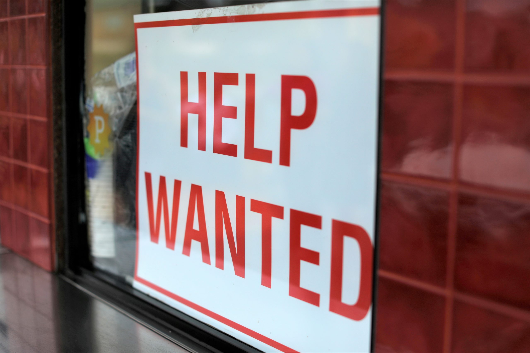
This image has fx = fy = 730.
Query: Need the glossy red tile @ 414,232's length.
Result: Somewhere around 10.2 cm.
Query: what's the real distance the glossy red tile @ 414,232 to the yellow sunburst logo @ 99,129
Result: Roughly 62.1 cm.
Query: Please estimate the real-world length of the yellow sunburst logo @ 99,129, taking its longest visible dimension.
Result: I'd guess 8.1 cm.
